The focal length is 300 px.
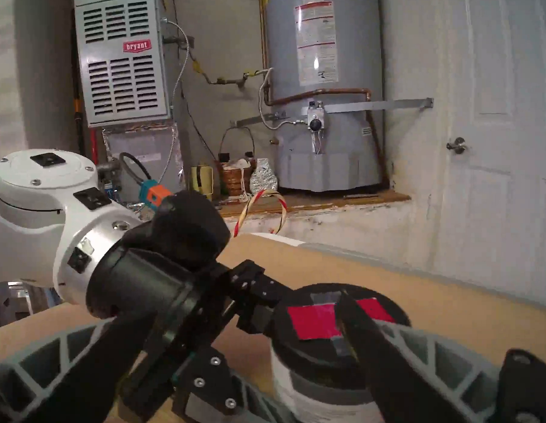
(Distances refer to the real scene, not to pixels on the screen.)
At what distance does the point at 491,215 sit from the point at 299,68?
42.52 inches

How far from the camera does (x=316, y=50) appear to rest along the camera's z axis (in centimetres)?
141.4

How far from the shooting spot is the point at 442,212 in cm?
136.4

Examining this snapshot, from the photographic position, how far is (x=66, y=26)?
1414mm

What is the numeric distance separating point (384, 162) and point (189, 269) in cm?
175.9

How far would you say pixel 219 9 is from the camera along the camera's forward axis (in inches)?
70.48

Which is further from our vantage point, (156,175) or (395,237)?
(395,237)

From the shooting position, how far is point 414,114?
147.0 cm

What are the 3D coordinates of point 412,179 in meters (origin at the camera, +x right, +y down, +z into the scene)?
(0.727, -0.171, 1.547)

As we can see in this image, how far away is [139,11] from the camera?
109.6cm

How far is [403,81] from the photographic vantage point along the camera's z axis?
1.498 m

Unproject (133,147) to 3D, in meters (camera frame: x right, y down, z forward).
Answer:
(-0.661, -0.319, 1.353)

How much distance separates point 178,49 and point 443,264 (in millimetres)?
1605

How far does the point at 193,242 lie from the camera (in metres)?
0.153

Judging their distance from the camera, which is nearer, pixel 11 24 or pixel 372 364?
pixel 372 364

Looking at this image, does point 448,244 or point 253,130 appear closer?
point 448,244

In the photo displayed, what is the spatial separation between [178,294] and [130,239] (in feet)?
0.156

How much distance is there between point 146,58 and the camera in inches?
45.10

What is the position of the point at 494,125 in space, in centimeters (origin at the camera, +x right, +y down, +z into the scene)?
(82.9, -32.9, 104.4)

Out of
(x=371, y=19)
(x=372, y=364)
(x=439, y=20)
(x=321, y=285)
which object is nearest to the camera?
(x=372, y=364)

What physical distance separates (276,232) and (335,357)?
119.7 centimetres

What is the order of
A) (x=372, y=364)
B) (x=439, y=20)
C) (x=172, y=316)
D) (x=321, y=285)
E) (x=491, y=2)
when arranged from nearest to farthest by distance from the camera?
(x=372, y=364) < (x=172, y=316) < (x=321, y=285) < (x=491, y=2) < (x=439, y=20)

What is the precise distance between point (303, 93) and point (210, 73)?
72.6 cm
